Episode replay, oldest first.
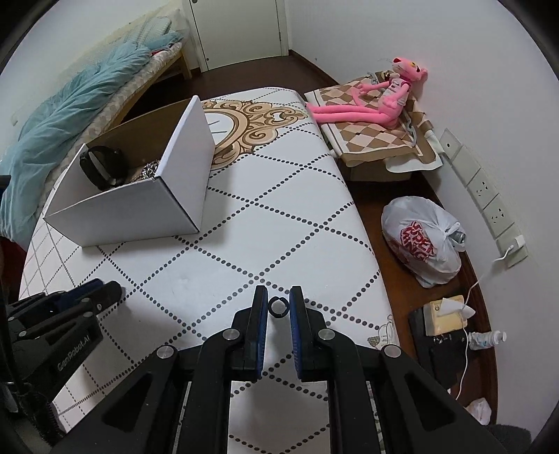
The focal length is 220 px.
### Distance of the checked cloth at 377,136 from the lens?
About 21.4 inches.

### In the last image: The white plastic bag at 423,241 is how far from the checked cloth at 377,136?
About 13.2 inches.

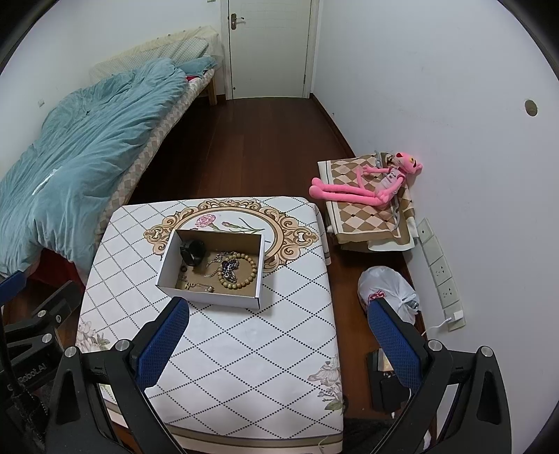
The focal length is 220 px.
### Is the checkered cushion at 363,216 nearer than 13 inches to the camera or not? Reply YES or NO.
NO.

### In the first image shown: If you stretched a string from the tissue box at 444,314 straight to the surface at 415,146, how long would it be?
About 19.6 inches.

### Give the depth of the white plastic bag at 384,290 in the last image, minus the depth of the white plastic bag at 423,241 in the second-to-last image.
10.6 inches.

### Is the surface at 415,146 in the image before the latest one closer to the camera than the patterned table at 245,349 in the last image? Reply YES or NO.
NO.

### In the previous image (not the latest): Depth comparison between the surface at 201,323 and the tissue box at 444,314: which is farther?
The tissue box at 444,314.

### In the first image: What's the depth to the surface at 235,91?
About 49.2 inches.

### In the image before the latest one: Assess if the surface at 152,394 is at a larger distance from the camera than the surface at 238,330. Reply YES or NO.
NO.

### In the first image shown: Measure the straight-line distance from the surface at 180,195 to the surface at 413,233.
About 19.7 inches.

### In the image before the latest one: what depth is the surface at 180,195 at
About 5.5 inches.

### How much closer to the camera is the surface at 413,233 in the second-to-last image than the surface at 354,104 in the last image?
27.5 inches.

